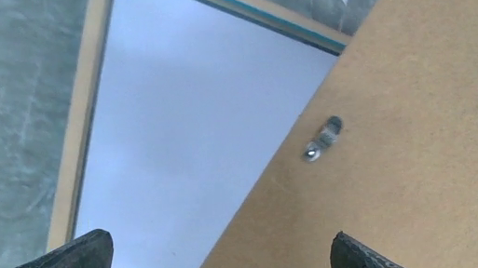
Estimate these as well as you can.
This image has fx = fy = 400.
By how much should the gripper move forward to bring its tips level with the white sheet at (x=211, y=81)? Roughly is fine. 29 centimeters.
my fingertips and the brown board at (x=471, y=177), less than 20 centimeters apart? Yes.
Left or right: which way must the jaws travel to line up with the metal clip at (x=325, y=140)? Right.
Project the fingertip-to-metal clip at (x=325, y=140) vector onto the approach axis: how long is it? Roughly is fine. 4 centimeters.
